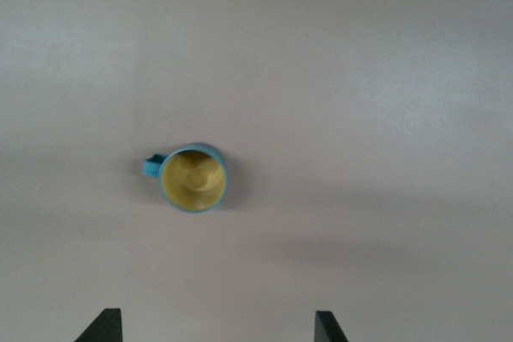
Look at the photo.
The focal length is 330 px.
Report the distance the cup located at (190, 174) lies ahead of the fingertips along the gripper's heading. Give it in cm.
33.9 centimetres or so.
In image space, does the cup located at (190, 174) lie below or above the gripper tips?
The cup located at (190, 174) appears above the gripper tips in the picture.
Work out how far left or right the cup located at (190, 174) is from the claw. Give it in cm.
Estimate: 6.4 centimetres to the left.
